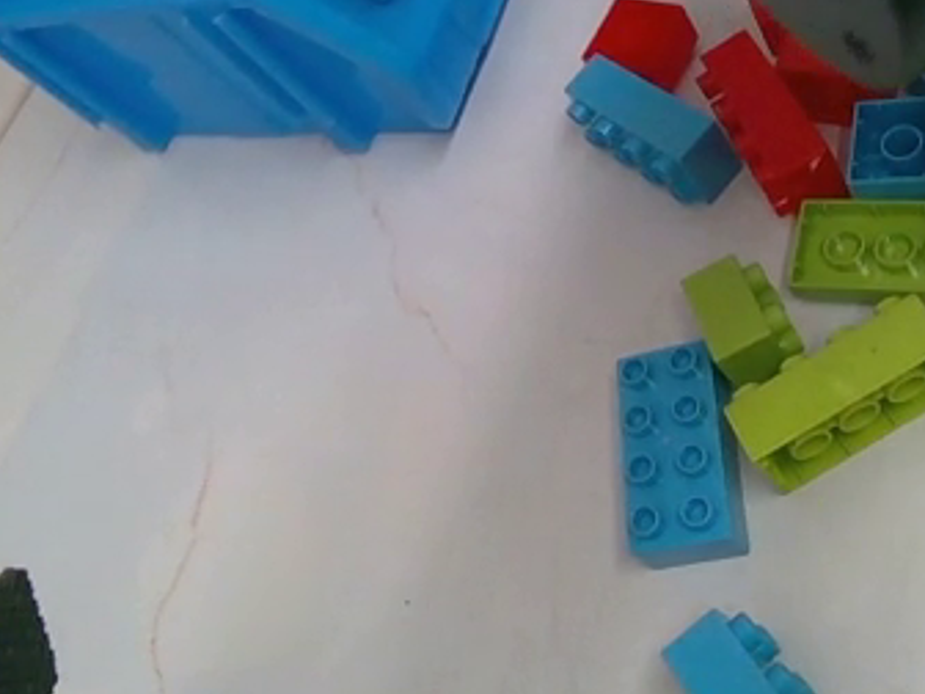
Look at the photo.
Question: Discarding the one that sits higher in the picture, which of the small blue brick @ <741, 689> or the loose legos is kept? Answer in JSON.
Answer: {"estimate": "the small blue brick"}

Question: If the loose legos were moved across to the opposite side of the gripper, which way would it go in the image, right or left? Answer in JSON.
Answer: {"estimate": "left"}

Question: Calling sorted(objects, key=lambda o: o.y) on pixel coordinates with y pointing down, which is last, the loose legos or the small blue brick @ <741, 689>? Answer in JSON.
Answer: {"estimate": "the small blue brick"}

